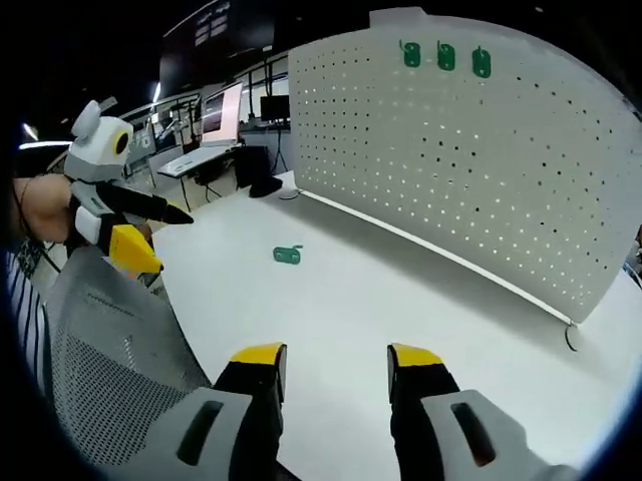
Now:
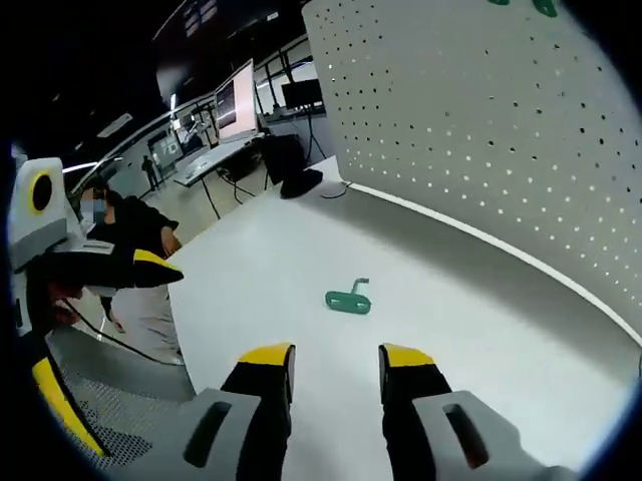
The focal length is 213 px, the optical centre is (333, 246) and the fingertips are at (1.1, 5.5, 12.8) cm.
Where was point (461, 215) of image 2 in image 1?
[390, 220]
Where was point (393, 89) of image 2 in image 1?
[347, 126]
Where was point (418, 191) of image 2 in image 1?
[354, 200]
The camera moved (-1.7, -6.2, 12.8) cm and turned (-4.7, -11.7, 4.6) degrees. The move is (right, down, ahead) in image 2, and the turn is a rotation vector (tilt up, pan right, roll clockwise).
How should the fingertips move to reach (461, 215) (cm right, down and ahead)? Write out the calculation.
Match in image 1: (390, 220)
Lens distortion: too large to triangulate
Depth by eye: about 24.2 cm
Right of the camera: about 16.9 cm
Down from the camera: about -4.0 cm
Offset = (right, down, depth) - fingertips = (16.9, -4.0, 24.2) - (1.1, 5.5, 12.8) = (15.8, -9.5, 11.4) cm
Between the fingers? no
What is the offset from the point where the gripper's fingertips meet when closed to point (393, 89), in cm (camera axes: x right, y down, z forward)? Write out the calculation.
Match in image 1: (347, 126)
Lens distortion: too large to triangulate
Depth by eye: about 20.4 cm
Right of the camera: about 7.5 cm
Down from the camera: about -19.5 cm
Offset = (right, down, depth) - fingertips = (7.5, -19.5, 20.4) - (1.1, 5.5, 12.8) = (6.4, -25.0, 7.6) cm
Between the fingers? no
